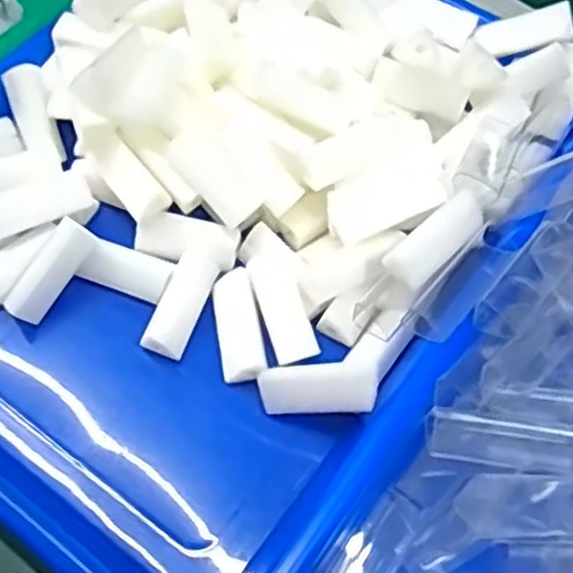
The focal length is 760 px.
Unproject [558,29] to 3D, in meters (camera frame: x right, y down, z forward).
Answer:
(0.129, -0.122, 0.370)

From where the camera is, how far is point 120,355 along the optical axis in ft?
1.05

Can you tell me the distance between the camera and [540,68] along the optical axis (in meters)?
0.36

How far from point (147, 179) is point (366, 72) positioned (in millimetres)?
117

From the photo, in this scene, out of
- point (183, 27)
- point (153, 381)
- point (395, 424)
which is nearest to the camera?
point (395, 424)

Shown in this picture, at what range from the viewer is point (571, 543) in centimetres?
28.4

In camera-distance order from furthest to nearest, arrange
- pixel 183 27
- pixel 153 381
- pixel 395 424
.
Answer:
1. pixel 183 27
2. pixel 153 381
3. pixel 395 424

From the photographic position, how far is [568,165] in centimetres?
34.6

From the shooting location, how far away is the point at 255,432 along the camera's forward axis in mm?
305

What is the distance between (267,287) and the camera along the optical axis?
322 millimetres

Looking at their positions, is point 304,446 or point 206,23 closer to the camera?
point 304,446

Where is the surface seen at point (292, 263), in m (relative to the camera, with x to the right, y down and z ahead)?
(0.002, -0.010, 0.323)

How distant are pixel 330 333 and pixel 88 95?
0.469 ft

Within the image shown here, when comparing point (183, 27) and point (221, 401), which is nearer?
point (221, 401)

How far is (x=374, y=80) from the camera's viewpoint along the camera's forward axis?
0.37 m

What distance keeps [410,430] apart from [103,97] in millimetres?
185

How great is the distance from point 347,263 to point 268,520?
0.11 m

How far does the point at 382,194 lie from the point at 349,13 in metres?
0.11

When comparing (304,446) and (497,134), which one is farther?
(497,134)

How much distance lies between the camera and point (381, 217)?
318 millimetres

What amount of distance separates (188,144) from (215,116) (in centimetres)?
1.8

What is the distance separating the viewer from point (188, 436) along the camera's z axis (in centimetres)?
30.5

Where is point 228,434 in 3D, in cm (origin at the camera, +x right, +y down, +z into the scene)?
(-2.4, 6.0, 30.5)
